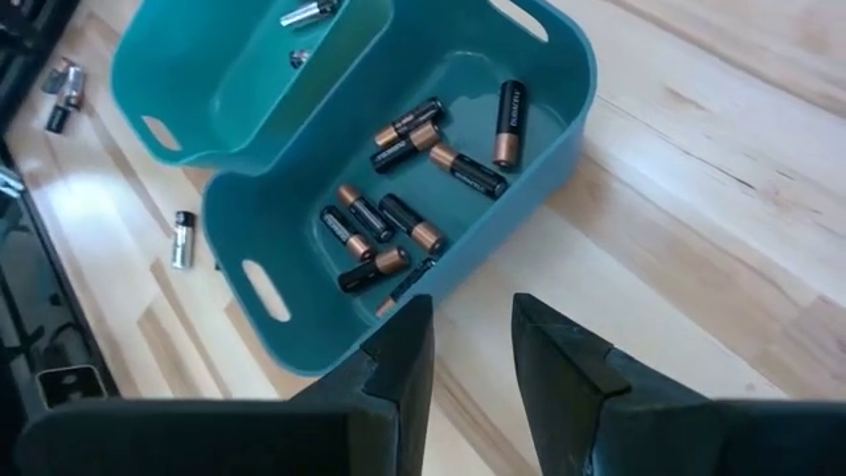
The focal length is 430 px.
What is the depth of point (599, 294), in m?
0.226
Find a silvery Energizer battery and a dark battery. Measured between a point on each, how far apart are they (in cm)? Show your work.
Silvery Energizer battery: at (187, 218), depth ≈ 36.9 cm
Dark battery: at (389, 263), depth ≈ 26.8 cm
Difference across the image ≈ 18.6 cm
Depth difference = 36.9 − 26.8 = 10.1 cm
Straight-line distance = √(difference across the image² + depth difference²) = √(18.6² + 10.1²) = 21.2 cm
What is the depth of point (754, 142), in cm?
20.6
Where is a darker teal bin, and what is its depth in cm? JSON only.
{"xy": [451, 46], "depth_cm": 27.3}
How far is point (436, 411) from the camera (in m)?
0.255
